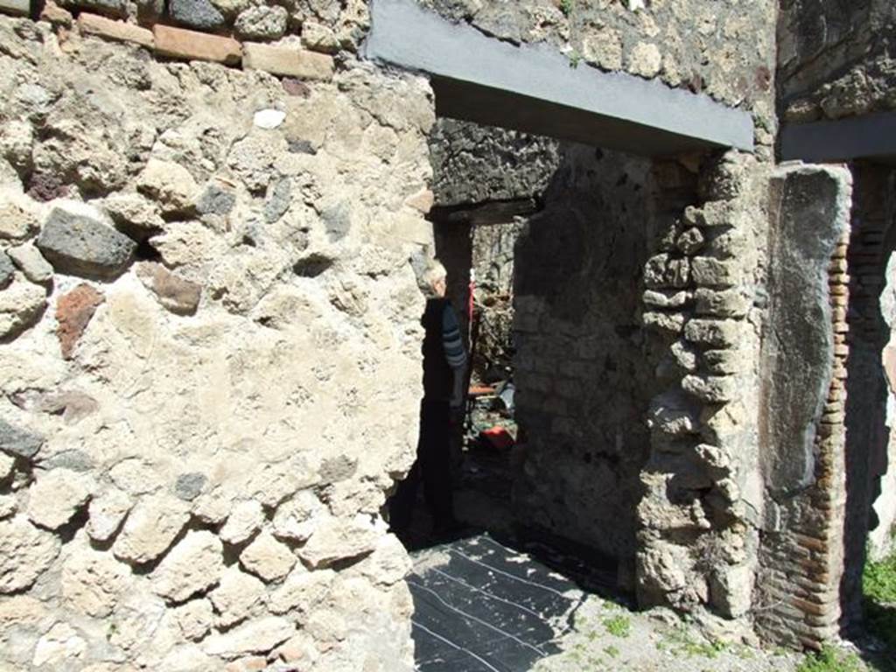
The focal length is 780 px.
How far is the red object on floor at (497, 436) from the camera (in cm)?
709.2
